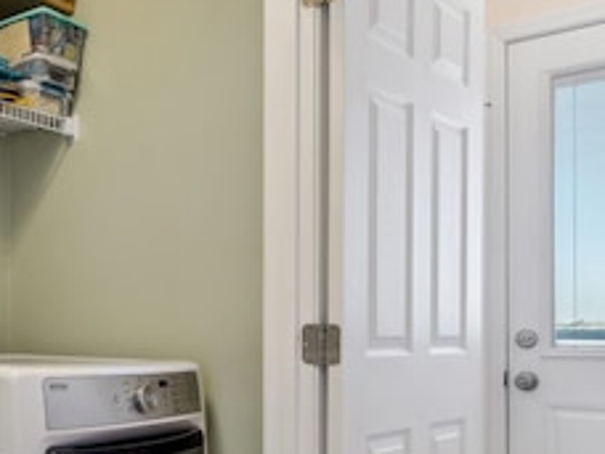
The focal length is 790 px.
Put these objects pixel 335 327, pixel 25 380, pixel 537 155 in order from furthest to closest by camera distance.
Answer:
pixel 537 155 > pixel 335 327 > pixel 25 380

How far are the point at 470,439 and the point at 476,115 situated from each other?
87cm

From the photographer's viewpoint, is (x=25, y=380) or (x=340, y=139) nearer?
(x=25, y=380)

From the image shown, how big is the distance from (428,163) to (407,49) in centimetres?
27

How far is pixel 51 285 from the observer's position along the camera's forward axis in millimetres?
2301

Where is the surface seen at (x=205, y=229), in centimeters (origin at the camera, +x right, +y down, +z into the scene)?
(-26, 1, 207)

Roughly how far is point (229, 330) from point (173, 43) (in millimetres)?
792

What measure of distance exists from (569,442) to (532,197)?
31.5 inches

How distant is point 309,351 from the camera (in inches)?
68.9

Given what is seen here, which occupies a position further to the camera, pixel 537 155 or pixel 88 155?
pixel 537 155

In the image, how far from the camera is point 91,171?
2274 millimetres

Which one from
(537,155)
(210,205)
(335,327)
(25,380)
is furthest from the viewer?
(537,155)

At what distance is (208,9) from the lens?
2.16 meters

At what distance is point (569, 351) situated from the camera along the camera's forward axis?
277cm

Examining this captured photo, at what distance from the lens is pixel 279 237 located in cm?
182

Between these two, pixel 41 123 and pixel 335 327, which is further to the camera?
pixel 41 123

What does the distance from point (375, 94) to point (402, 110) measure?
0.13 metres

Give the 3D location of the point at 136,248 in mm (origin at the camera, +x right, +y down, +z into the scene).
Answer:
(-459, 57, 2164)

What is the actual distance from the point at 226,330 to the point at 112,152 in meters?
0.63

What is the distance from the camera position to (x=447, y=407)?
2.11 m

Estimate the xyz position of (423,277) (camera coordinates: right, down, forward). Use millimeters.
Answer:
(273, 130, 2034)

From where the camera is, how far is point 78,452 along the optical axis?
1.48m

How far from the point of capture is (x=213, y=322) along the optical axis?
2029mm
